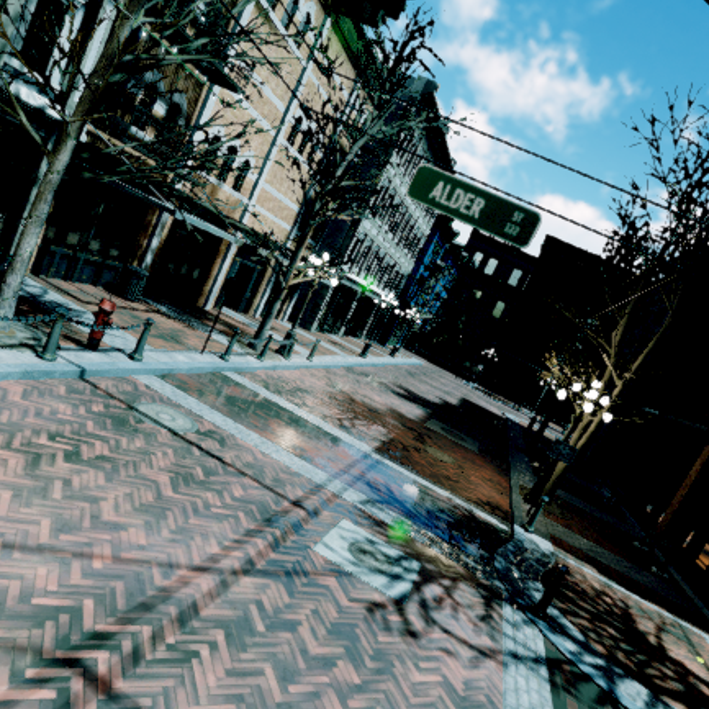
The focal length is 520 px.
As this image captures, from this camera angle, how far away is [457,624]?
6345mm

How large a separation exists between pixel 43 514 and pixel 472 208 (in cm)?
584

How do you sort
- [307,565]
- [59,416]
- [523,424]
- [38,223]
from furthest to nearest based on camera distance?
[523,424] > [38,223] > [59,416] > [307,565]

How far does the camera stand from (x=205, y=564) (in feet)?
17.6

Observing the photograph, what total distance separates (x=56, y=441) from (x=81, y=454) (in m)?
0.35

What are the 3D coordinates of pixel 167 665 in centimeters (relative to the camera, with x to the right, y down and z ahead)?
(-143, 241, 397)

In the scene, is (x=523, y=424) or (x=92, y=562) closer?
(x=92, y=562)

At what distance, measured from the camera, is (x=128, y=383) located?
30.8 ft

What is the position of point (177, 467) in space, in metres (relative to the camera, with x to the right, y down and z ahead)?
(-2.39, 1.56, 7.17)

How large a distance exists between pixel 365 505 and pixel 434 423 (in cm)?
1109

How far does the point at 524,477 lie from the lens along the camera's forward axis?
16650 mm

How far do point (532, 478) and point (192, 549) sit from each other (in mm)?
13995

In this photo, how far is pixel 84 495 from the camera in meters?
5.65

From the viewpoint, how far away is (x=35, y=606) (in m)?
4.00

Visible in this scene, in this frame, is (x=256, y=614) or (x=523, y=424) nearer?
(x=256, y=614)

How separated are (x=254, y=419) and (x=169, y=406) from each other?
185 centimetres

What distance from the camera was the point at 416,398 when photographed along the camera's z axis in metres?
23.5

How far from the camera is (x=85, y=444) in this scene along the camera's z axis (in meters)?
6.71

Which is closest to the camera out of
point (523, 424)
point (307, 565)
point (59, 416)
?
point (307, 565)

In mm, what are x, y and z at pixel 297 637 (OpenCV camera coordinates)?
(-542, 2726, 4876)

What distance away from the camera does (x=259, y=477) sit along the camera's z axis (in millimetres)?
8021

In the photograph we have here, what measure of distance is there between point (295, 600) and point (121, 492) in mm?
2337
